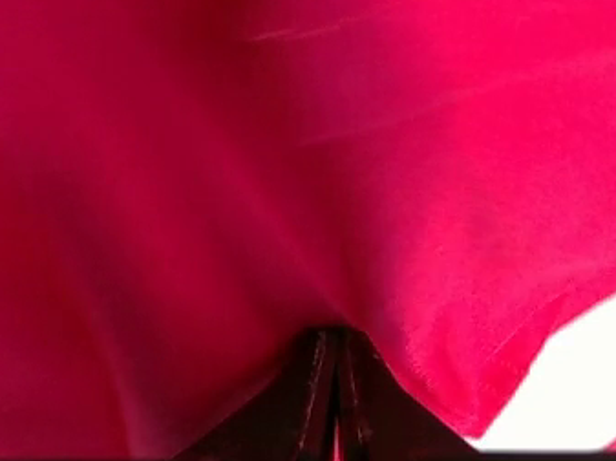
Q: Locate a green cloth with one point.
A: I can't answer that: there isn't a green cloth in the photo.
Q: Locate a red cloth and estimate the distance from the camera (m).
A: x=304, y=79, 0.134 metres
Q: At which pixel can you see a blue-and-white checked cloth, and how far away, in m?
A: I don't see any blue-and-white checked cloth in this image.
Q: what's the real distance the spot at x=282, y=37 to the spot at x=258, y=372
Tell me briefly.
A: Roughly 0.075 metres in a straight line.
